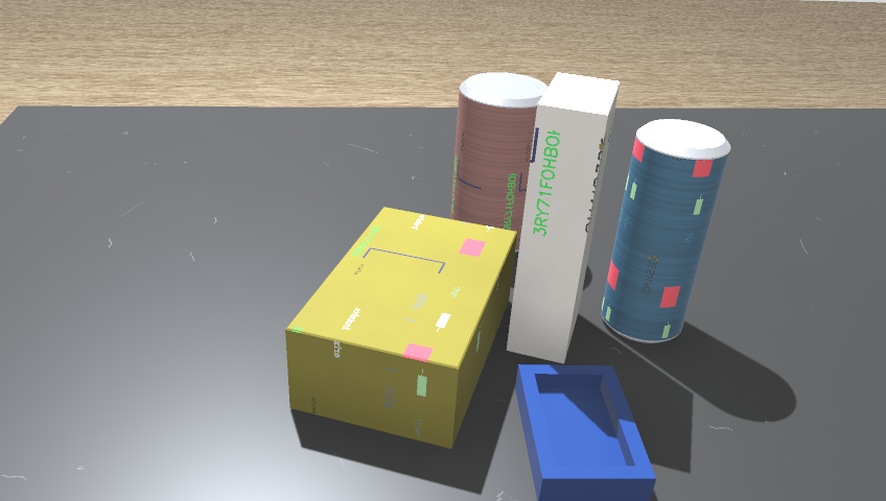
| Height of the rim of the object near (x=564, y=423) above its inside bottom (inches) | 0.4 |
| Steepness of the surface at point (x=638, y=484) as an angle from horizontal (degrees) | 90 |
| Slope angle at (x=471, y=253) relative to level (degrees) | 0 |
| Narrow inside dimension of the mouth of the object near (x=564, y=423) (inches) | 1.5 |
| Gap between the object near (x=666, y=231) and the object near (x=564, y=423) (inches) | 2.0 |
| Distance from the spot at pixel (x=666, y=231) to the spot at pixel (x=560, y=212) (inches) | 2.8 |
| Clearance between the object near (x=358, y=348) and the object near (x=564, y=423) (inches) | 0.9 |
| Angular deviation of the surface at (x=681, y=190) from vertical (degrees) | 0 |
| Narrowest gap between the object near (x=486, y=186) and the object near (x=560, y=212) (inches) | 2.3 |
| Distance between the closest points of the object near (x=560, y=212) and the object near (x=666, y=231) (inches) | 0.6 |
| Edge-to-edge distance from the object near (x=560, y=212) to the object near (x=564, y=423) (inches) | 0.9 |
